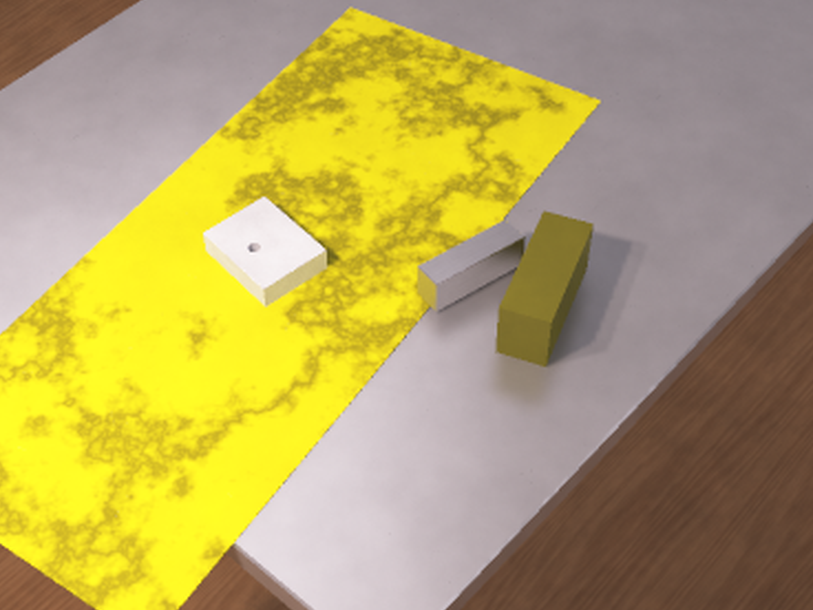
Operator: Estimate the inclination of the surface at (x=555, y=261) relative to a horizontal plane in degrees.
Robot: ~0°.
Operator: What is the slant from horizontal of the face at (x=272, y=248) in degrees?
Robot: ~1°.
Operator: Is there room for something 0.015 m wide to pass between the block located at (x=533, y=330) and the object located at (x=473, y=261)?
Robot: No.
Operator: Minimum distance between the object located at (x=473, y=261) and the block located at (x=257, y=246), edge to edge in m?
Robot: ~0.079 m.
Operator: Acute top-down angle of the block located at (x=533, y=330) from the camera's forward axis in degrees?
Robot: ~22°.
